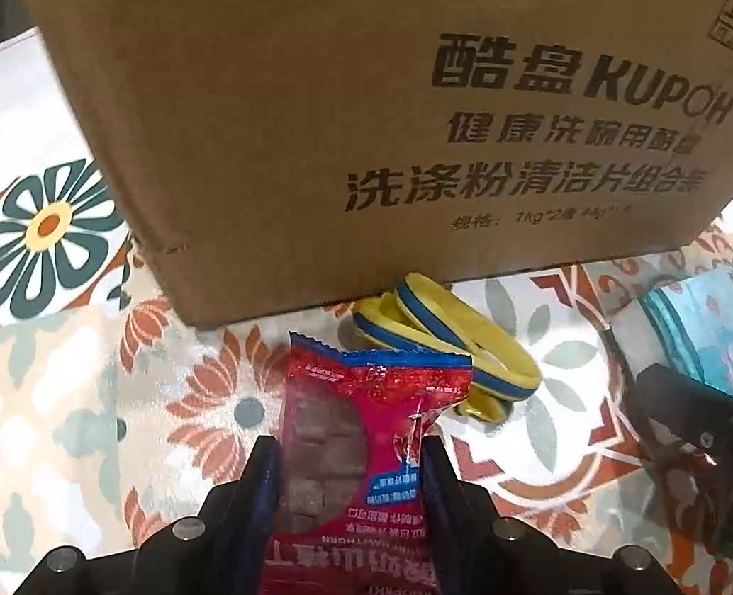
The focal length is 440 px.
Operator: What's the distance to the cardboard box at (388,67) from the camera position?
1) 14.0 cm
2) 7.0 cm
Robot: 2) 7.0 cm
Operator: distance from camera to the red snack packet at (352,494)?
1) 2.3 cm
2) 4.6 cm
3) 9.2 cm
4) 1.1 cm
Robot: 3) 9.2 cm
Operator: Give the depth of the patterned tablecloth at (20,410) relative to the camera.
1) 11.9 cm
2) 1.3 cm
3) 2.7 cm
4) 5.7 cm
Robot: 1) 11.9 cm
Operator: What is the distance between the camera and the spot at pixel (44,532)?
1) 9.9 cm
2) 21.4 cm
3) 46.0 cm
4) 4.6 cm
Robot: 1) 9.9 cm
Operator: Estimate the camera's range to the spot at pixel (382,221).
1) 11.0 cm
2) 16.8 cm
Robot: 1) 11.0 cm
